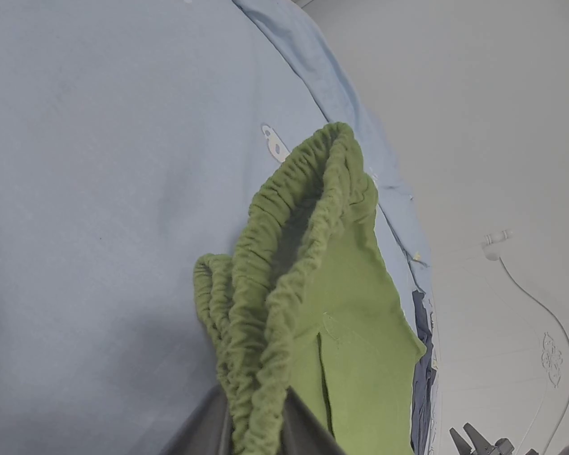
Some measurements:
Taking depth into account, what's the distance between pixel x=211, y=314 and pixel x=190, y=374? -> Approximately 0.026 m.
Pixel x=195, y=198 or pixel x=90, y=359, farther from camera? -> That's pixel x=195, y=198.
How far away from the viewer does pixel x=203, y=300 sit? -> 0.087 m or so.
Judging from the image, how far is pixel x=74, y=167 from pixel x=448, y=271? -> I'd say 1.473 m.
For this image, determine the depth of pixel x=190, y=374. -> Approximately 0.073 m.
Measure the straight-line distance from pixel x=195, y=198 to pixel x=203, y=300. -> About 0.050 m apart.
